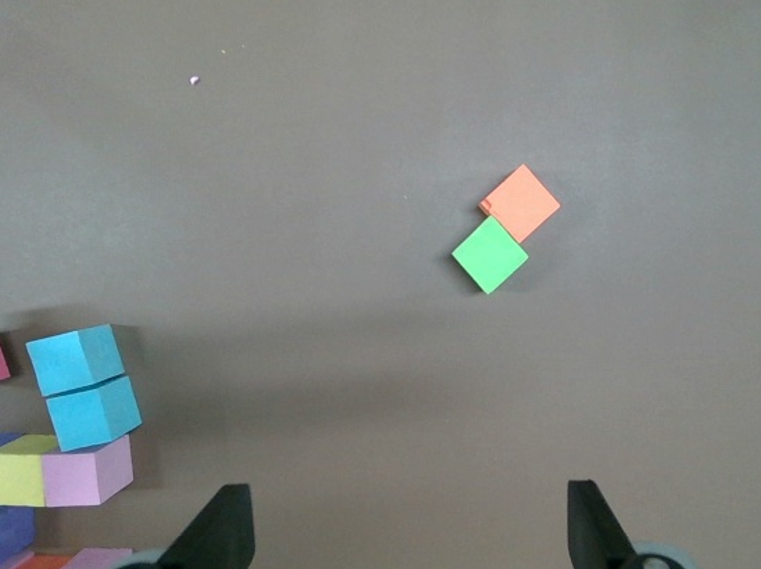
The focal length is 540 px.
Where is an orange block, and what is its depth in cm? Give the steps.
Pixel: (521, 202)
Endpoints: (501, 185), (539, 225)
Apparent size = √((539 - 501)² + (225 - 185)²) = 55 px
Actual size ≈ 5.7 cm
Depth = focal length × actual size / apparent size = 540 × 5.7 / 55 = 56.0 cm
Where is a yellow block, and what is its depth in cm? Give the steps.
Pixel: (25, 454)
Endpoints: (29, 435), (29, 506)
Apparent size = 506 - 435 = 71 px
Actual size ≈ 8.2 cm
Depth = focal length × actual size / apparent size = 540 × 8.2 / 71 = 62.4 cm
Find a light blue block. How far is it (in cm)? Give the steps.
Pixel: (97, 416)
Endpoints: (87, 389), (103, 442)
Apparent size = √((103 - 87)² + (442 - 389)²) = 55 px
Actual size ≈ 6.1 cm
Depth = focal length × actual size / apparent size = 540 × 6.1 / 55 = 59.9 cm
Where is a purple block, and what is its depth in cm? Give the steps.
Pixel: (81, 478)
Endpoints: (82, 450), (94, 504)
Apparent size = √((94 - 82)² + (504 - 450)²) = 55 px
Actual size ≈ 6.3 cm
Depth = focal length × actual size / apparent size = 540 × 6.3 / 55 = 61.9 cm
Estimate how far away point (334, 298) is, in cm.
62.8
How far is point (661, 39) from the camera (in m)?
0.598
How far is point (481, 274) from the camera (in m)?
0.565
